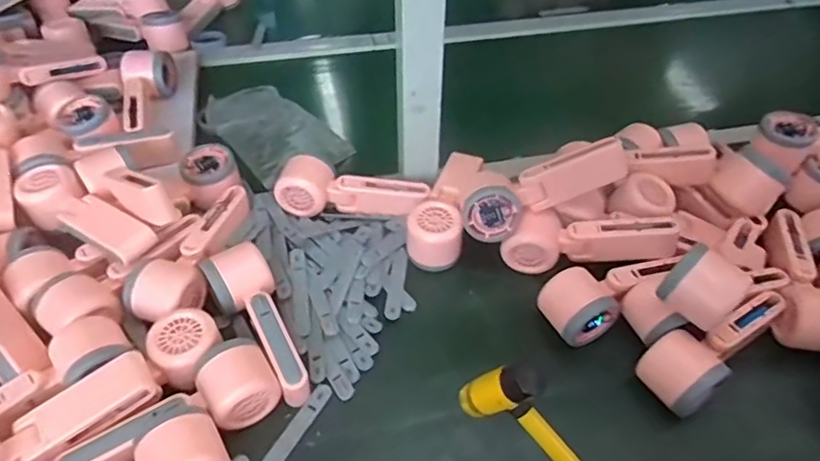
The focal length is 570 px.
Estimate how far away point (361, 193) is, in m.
0.615
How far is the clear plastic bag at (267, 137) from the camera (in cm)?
74.6
